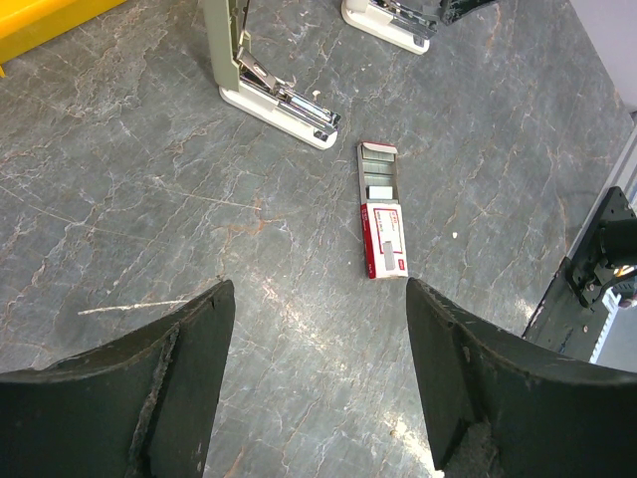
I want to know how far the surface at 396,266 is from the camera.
Depth: 34.7cm.
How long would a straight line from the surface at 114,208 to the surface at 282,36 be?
It's about 20.6cm.
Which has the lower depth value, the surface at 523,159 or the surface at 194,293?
Should be the surface at 194,293.
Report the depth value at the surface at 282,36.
34.4cm from the camera.
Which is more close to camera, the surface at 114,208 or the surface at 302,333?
The surface at 114,208 is closer to the camera.
